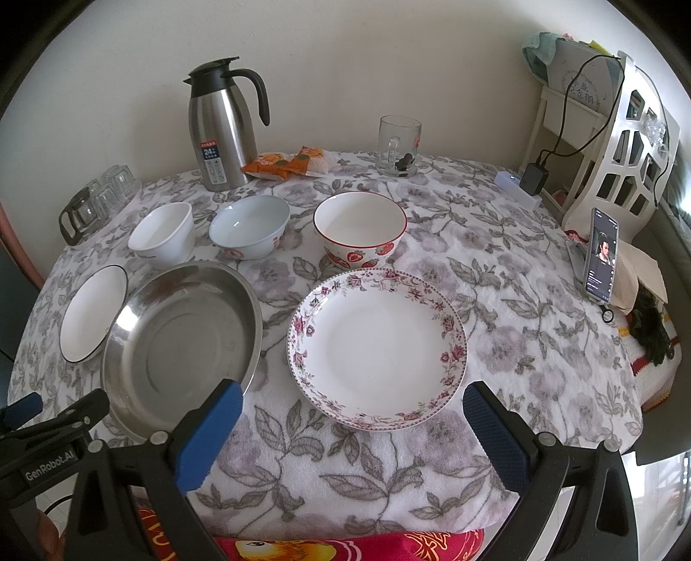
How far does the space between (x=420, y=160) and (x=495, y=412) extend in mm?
604

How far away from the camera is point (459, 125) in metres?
0.52

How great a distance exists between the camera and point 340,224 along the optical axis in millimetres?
370

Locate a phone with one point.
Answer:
(600, 255)

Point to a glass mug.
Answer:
[400, 147]

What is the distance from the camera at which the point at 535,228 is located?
16.47 inches

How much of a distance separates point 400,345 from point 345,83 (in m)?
0.57

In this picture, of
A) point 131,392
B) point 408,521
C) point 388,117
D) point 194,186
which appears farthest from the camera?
point 194,186

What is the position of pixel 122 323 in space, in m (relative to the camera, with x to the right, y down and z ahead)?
(-0.308, 0.026, 0.259)

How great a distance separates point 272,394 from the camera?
24.9cm

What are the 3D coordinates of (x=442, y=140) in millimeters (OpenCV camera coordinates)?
(235, -421, 562)

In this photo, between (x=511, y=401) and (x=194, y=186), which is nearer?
(x=511, y=401)

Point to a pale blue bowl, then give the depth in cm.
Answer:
(251, 227), 36.3 cm

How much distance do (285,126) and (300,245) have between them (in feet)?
1.26

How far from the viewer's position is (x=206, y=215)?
1.373 ft

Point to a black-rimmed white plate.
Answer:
[93, 313]

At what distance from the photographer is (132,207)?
46.6cm

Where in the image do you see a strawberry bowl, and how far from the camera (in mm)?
[361,229], 380 mm

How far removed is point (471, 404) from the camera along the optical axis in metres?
0.10

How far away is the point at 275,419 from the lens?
234 millimetres

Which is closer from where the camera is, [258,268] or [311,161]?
[258,268]

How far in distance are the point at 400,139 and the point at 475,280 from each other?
0.29 m

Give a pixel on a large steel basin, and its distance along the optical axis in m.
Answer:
(182, 341), 0.275 m
